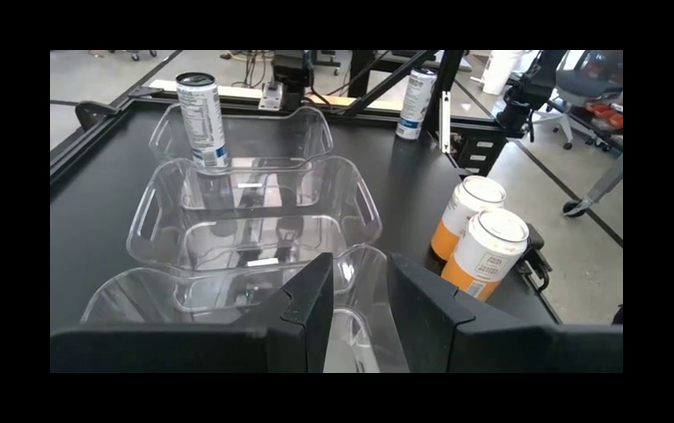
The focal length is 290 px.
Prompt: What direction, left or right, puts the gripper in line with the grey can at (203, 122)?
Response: Left

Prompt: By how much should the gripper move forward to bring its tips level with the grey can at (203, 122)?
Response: About 36.1cm

